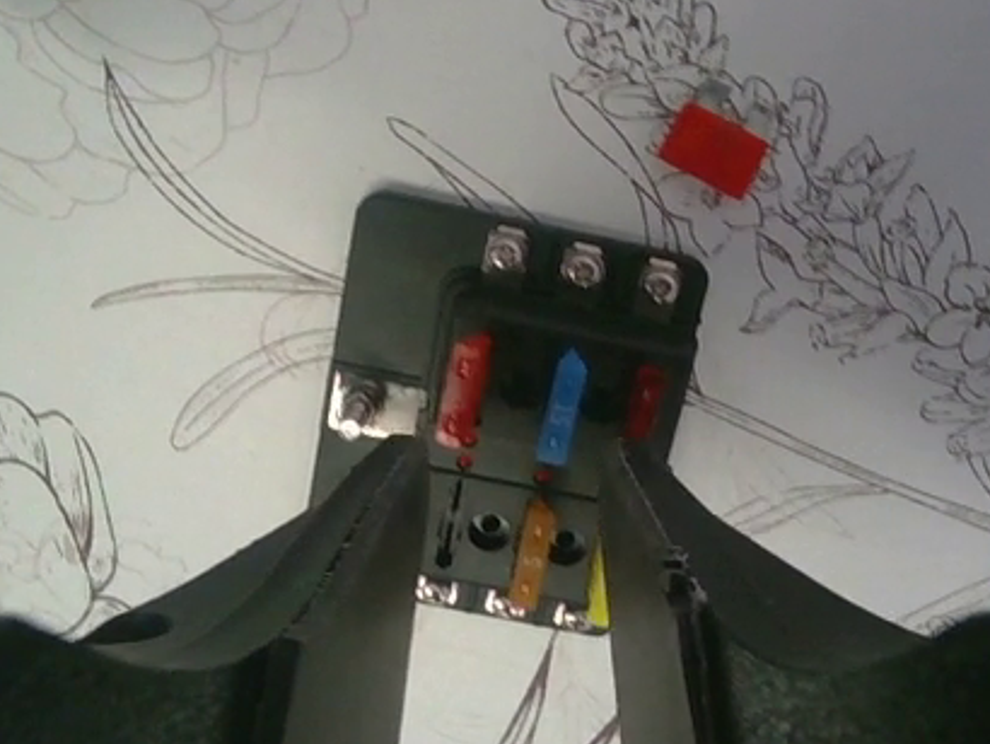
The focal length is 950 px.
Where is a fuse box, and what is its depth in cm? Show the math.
Position in the image: (532, 390)
Edge pixels: (458, 606), (538, 226)
Span in pixels = √((538 - 458)² + (606 - 226)²) = 388 px
Physical span ≈ 8.0 cm
Distance from the camera = focal length · physical span / span in pixels = 950 · 8.0 / 388 = 19.6 cm
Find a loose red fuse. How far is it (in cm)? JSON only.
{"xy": [713, 148], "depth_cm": 18.3}
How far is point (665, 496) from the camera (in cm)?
11.3
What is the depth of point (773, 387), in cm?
19.8
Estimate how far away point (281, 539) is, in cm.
10.0
